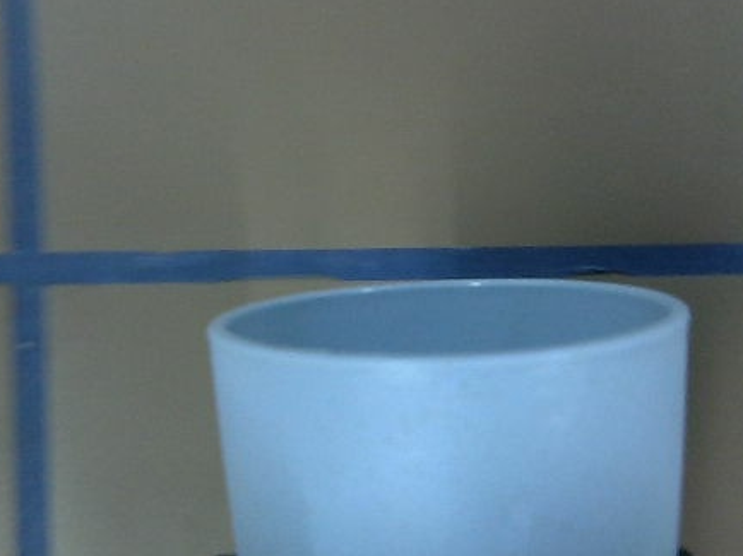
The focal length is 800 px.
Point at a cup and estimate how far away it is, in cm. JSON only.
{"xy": [449, 485], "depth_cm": 11.2}
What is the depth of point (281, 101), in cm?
24.7
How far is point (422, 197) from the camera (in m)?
0.249
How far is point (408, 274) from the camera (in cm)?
24.7
